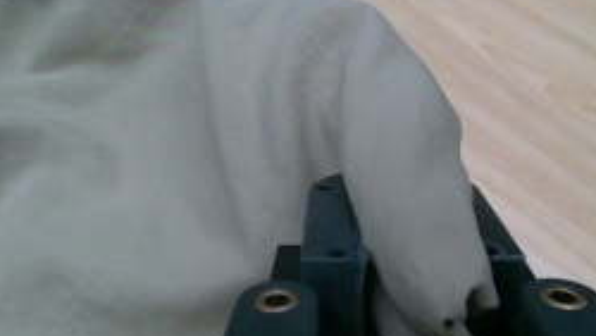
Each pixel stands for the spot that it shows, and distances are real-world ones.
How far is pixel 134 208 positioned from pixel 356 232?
10.9cm

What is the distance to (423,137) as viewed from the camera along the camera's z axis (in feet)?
0.290

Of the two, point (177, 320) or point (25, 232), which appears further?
point (25, 232)

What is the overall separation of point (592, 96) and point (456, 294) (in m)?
0.205

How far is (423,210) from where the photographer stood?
8.0 centimetres

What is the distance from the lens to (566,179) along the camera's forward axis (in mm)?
206

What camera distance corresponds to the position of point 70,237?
17.2cm

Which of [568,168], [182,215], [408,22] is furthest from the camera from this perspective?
[408,22]

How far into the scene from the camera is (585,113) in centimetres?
22.7

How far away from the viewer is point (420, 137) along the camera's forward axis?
0.290 feet

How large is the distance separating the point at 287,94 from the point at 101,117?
0.309ft

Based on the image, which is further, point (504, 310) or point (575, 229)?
point (575, 229)

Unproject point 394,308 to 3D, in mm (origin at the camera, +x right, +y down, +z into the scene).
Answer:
(15, 22, 80)

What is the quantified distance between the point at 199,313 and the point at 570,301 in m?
0.101

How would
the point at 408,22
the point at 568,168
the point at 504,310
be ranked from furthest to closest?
the point at 408,22 → the point at 568,168 → the point at 504,310

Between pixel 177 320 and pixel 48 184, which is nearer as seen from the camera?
pixel 177 320

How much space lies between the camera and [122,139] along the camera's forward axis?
0.190 m

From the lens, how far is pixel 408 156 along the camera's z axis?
3.41 inches

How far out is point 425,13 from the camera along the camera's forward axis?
27.1cm

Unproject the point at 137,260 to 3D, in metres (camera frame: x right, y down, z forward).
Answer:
(-0.048, 0.028, 0.161)

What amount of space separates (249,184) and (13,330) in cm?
8.6

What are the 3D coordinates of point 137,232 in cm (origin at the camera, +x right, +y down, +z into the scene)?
(-5.0, 2.0, 16.9)

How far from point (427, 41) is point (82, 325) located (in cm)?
19.7
